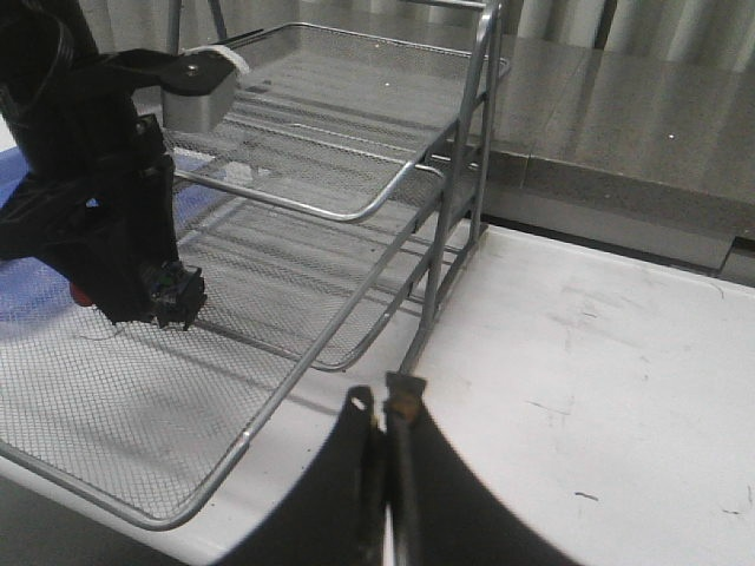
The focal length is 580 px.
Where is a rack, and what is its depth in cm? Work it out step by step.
Location: (319, 205)
Endpoints: (42, 474), (500, 32)
Apparent size = sqrt((500 - 42)^2 + (474 - 32)^2) = 636 px
True size ≈ 40.8 cm
Depth = focal length * true size / apparent size = 580 * 40.8 / 636 = 37.2 cm
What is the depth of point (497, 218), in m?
0.65
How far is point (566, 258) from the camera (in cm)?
61.2
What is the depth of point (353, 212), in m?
0.35
